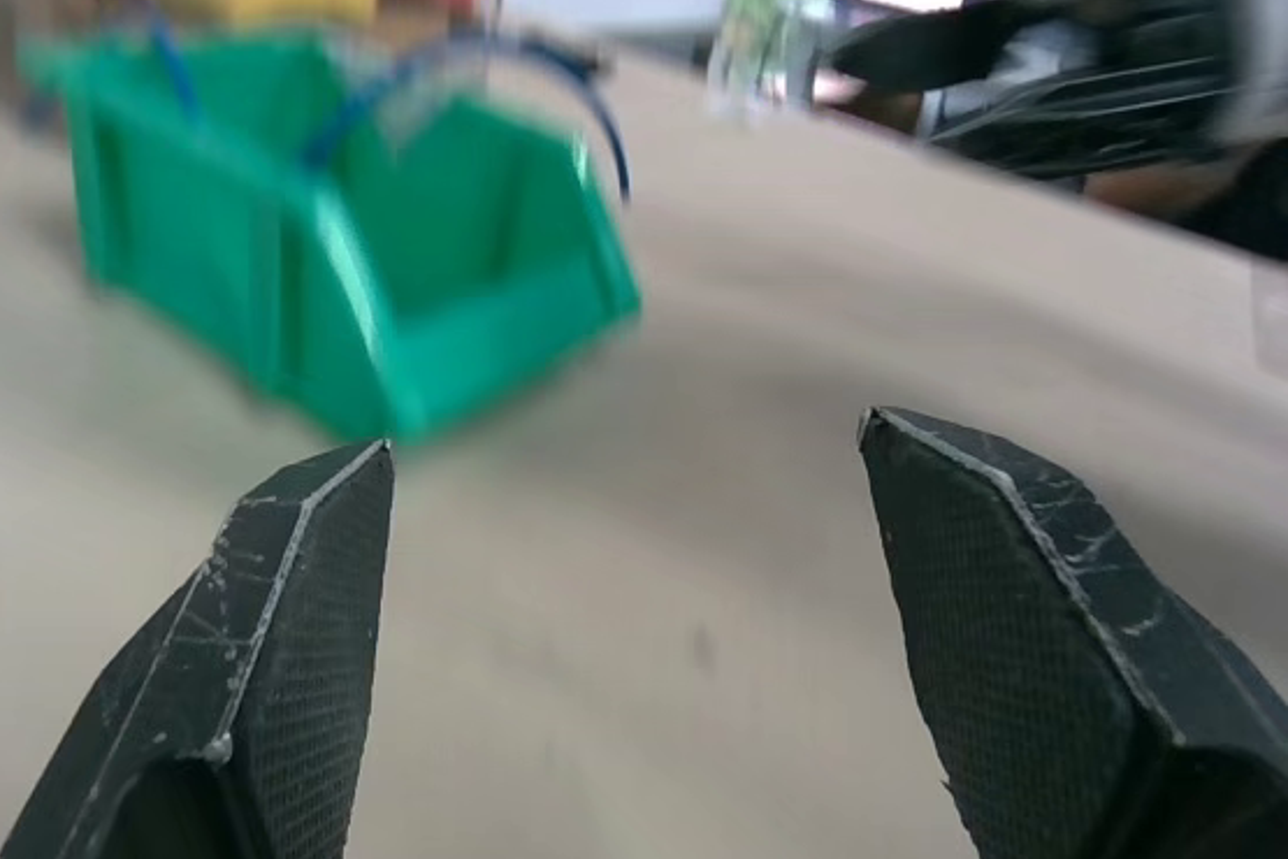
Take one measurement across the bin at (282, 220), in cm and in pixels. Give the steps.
Real size ≈ 17.5 cm
Edge pixels: (69, 141), (598, 337)
Size in pixels = √((598 − 69)² + (337 − 141)²) = 564 px
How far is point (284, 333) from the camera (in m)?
0.249
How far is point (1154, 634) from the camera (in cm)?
6.1
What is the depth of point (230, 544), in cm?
7.2
